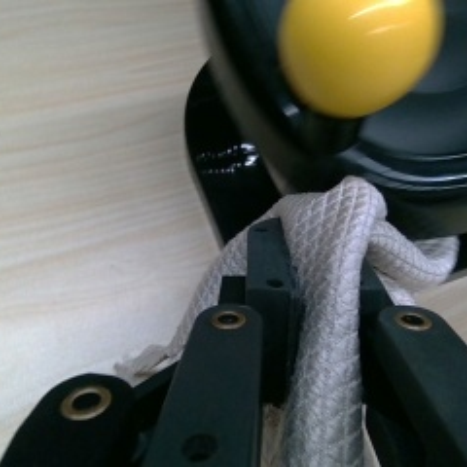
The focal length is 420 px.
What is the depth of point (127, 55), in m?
0.303
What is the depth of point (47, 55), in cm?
29.4
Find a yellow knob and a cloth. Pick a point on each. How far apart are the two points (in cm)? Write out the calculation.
Yellow knob: at (357, 51), depth ≈ 8.2 cm
Cloth: at (333, 283), depth ≈ 8.3 cm
Difference across the image ≈ 4.5 cm
Depth difference = 8.3 − 8.2 = 0.1 cm
Distance = √(difference across the image² + depth difference²) = √(4.5² + 0.1²) = 4.5 cm
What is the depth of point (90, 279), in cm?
19.8
